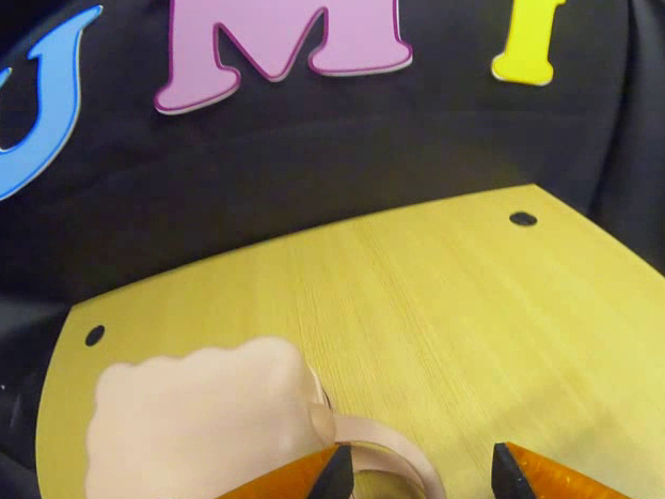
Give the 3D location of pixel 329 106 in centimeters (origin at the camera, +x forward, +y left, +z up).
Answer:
(45.1, 1.7, 22.7)

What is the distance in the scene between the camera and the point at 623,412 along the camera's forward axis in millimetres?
210

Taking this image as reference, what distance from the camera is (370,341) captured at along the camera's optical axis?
1.215 feet

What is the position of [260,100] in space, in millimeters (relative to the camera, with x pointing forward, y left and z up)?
(420, 108, 224)

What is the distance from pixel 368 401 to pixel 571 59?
660mm

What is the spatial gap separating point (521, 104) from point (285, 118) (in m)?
0.377

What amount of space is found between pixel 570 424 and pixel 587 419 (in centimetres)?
2.0

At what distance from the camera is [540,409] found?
9.73 inches

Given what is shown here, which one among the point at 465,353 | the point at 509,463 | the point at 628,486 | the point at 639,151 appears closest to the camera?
the point at 509,463

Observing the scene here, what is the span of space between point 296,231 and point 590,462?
0.554 meters

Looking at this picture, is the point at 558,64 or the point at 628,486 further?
the point at 558,64

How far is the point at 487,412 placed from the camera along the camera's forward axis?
0.262 meters

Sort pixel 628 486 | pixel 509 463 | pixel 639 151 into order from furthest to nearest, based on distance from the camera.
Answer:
1. pixel 639 151
2. pixel 628 486
3. pixel 509 463

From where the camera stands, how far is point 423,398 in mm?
293

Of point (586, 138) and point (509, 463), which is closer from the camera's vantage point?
point (509, 463)

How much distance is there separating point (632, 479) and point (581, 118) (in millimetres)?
652

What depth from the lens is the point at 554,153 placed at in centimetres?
54.2

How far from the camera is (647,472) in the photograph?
0.479 feet

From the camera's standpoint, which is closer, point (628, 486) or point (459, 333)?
point (628, 486)

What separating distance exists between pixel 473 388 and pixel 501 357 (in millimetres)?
53

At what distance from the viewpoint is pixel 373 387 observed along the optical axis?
1.042 ft

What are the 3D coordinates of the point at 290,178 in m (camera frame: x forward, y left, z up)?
(0.523, 0.068, 0.122)

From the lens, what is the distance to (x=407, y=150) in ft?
1.723
